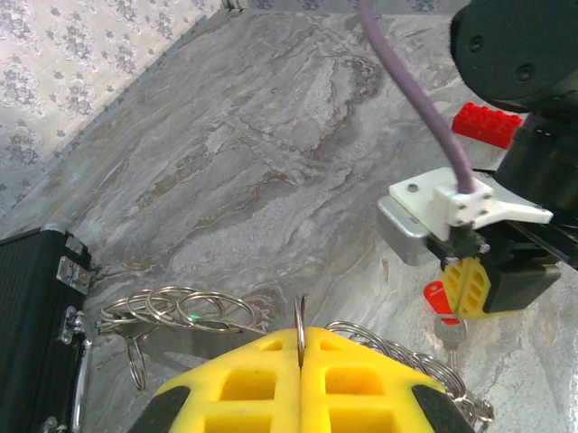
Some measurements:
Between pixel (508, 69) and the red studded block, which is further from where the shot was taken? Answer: The red studded block
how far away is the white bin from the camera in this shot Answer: I can't spot any white bin.
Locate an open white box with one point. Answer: I'd need a view that shows the open white box, and this one doesn't.
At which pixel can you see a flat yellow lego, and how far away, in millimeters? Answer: This image doesn't seem to have a flat yellow lego in it.
